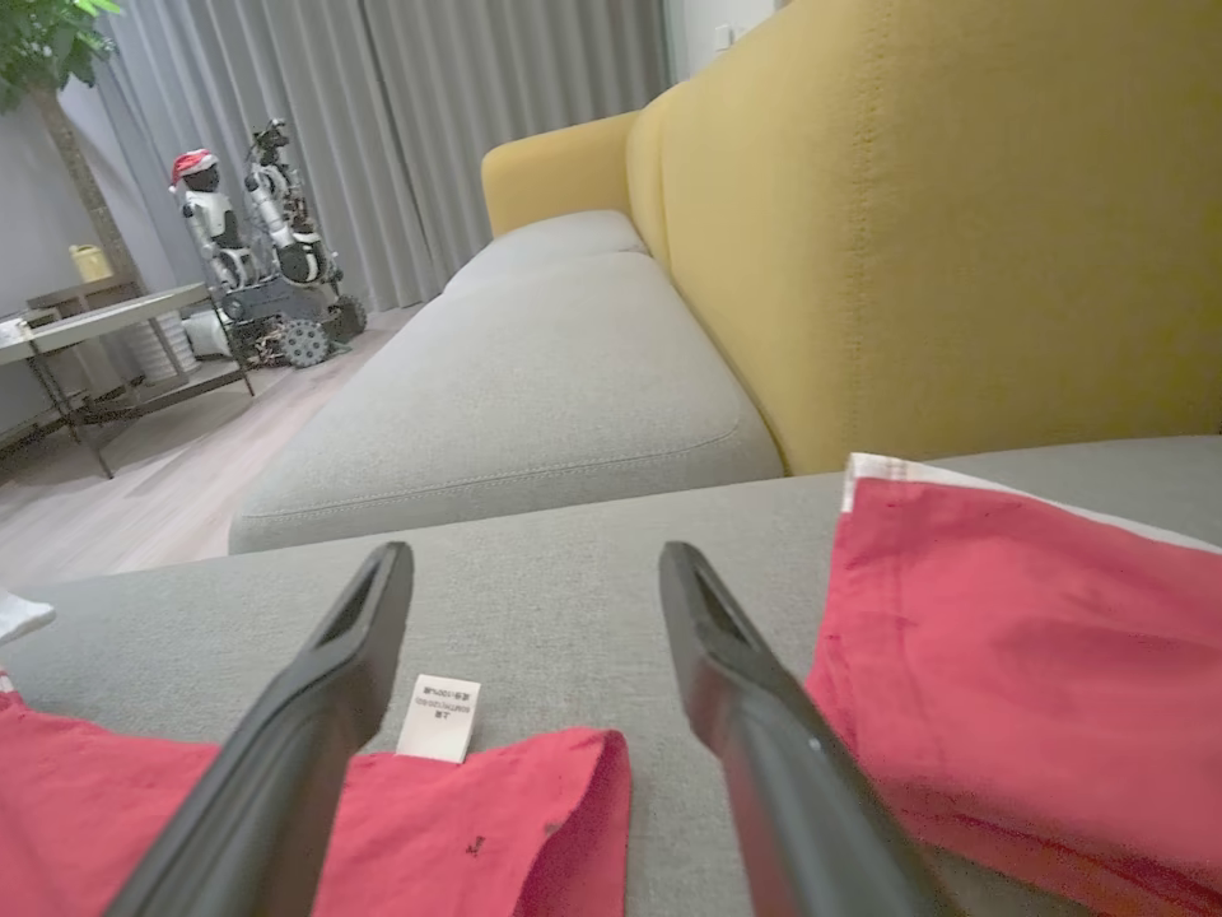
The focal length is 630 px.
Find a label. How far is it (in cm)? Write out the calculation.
Position in the image: (439, 716)
Edge pixels: (430, 758), (445, 678)
Span in the image = sqrt((445 - 430)^2 + (758 - 678)^2) = 81 px
True span ≈ 3.3 cm
Depth = focal length * true span / span in the image = 630 * 3.3 / 81 = 25.7 cm
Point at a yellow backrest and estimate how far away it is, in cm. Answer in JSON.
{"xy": [984, 217], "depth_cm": 39.8}
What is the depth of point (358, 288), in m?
3.590
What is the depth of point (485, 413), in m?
0.655
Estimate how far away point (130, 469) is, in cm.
200.0
